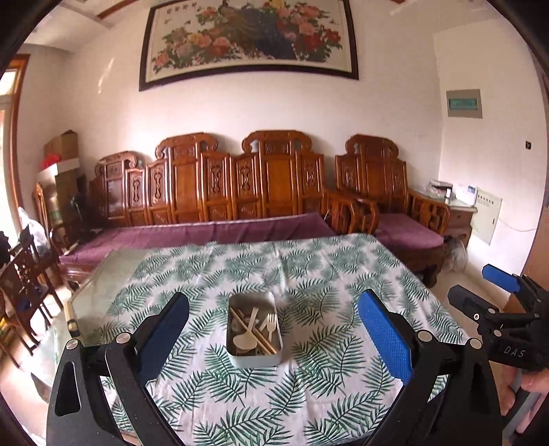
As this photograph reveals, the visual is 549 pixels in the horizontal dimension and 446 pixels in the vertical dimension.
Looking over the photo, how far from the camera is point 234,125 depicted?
1436 mm

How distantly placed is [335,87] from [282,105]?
472 mm

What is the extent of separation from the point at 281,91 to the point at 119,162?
4.830 feet

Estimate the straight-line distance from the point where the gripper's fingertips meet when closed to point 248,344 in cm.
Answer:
38.2

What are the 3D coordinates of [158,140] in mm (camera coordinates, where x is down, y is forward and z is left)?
(-754, 1410, 941)

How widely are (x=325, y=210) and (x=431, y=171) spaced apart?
4.396 feet

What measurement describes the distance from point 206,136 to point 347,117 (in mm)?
1130

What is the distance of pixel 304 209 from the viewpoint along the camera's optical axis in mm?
1606

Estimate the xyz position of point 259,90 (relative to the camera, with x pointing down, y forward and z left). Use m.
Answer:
(-1.096, 1.342, 0.108)

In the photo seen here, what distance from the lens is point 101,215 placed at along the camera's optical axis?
1456 mm

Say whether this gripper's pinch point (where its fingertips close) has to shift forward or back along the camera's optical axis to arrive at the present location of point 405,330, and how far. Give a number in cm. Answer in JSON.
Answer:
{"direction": "back", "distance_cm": 5.6}

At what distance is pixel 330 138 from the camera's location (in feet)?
5.007

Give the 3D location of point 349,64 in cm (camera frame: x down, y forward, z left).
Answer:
(-140.6, 124.9, -62.3)

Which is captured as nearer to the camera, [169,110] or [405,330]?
[405,330]

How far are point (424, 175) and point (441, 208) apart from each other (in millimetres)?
675

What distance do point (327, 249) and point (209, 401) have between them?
0.739m

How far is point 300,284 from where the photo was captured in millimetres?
682

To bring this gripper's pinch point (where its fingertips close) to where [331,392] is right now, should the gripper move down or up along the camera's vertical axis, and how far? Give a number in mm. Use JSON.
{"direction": "down", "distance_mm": 295}

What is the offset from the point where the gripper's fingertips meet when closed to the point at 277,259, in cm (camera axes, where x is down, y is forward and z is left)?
(6.9, 69.7, -1.3)

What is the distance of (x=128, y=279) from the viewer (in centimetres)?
68.5

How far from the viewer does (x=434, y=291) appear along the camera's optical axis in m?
1.244

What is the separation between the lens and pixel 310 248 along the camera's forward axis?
90.6 centimetres

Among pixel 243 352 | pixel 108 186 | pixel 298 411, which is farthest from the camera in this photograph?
pixel 108 186

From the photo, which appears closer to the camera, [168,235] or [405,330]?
[405,330]

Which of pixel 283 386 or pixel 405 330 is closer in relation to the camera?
pixel 405 330

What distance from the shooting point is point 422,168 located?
164.7 centimetres

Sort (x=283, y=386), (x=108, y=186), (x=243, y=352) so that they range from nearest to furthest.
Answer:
(x=283, y=386), (x=243, y=352), (x=108, y=186)
